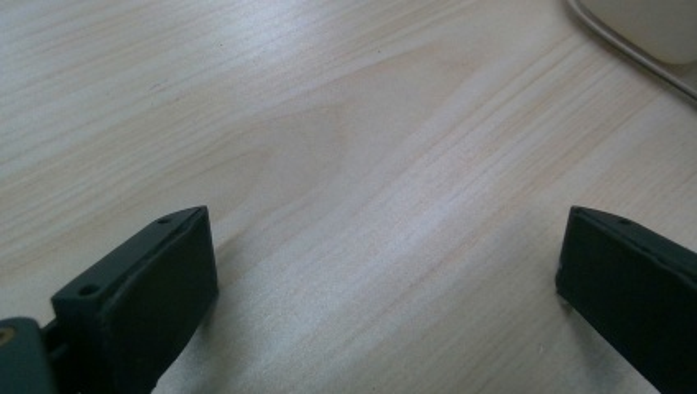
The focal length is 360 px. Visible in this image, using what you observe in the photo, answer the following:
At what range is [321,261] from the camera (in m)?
0.102

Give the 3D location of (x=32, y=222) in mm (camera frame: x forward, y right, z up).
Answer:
(108, -96, -8)

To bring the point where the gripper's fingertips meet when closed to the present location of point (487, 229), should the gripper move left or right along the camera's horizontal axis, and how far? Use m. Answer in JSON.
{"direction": "right", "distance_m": 0.031}

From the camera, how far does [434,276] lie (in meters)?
0.099

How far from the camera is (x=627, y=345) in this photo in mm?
69

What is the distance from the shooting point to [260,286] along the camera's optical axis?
9.9 cm

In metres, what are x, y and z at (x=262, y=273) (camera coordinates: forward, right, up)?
(0.100, -0.024, -0.021)

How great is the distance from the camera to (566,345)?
0.298 feet

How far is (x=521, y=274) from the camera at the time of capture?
0.099 m

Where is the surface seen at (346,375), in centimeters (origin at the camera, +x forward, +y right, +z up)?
(8.9, -0.1, -4.4)

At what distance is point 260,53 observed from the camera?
5.49 inches

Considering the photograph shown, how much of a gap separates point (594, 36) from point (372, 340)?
0.479ft

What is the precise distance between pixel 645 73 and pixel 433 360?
0.133m

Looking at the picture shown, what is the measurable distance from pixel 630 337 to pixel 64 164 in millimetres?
160

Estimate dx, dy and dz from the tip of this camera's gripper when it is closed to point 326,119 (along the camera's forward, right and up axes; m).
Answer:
(0.011, -0.017, 0.035)

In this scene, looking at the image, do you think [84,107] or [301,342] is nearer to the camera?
[301,342]

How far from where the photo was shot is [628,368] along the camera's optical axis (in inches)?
3.26

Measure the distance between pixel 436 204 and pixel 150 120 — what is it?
0.102m

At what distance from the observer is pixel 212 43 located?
14.2 cm

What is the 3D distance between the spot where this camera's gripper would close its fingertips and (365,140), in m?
0.028

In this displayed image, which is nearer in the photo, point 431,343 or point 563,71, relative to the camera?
point 431,343

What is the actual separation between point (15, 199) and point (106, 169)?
0.027 m

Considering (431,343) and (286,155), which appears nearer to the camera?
(431,343)

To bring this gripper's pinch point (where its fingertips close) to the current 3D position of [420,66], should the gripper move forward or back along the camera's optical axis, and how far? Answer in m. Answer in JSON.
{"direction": "forward", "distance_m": 0.022}

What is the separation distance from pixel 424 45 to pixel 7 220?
0.505 ft
